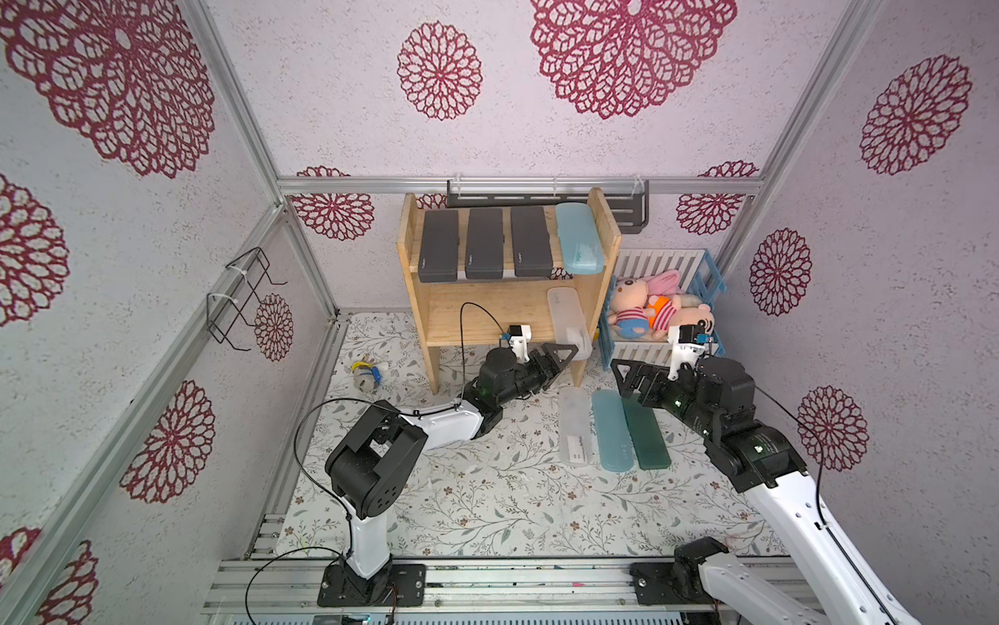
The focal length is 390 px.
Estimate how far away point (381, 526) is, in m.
0.590
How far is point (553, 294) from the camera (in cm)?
95.9
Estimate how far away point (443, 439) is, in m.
0.604
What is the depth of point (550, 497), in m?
0.869
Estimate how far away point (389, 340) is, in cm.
116.7
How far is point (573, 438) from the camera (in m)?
0.941
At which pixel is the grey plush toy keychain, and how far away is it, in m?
(367, 377), 1.018 m
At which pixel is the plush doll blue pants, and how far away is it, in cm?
(630, 319), 106.7 cm
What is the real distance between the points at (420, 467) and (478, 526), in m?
0.192
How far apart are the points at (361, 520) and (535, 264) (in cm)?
47.9
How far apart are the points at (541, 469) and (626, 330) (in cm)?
44.0
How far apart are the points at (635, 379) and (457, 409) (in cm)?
29.4
